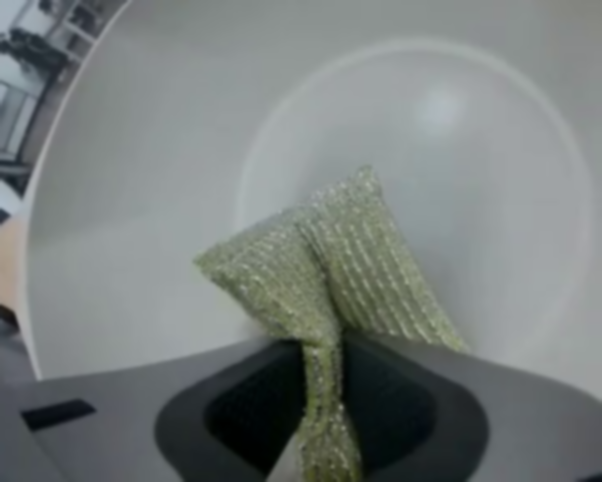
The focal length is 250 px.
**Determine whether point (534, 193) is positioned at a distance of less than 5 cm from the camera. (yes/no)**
No.

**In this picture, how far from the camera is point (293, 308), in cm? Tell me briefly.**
Close to 10.3 cm.

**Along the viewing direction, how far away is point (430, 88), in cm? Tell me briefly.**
I'd say 10.8 cm.

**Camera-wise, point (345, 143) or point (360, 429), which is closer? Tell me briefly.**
It looks like point (360, 429) is nearer.

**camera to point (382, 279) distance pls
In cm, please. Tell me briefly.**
Depth: 11.0 cm.

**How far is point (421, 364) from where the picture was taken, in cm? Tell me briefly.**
It's roughly 7.2 cm from the lens.

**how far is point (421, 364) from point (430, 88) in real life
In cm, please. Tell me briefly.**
About 13.0 cm apart.

